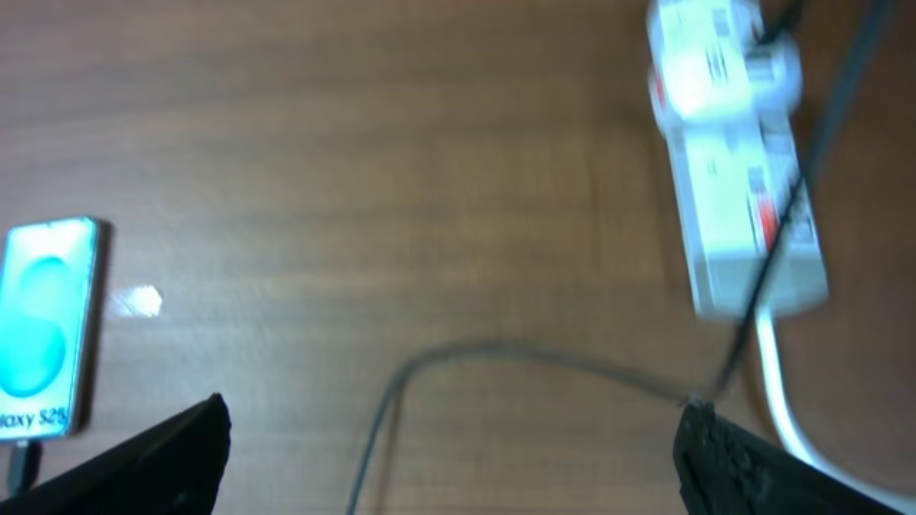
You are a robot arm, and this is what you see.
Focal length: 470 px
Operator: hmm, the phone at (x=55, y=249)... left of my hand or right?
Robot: Left
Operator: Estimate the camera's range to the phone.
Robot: About 318 mm
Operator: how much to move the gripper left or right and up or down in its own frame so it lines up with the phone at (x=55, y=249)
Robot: 277 mm to the left and 57 mm down
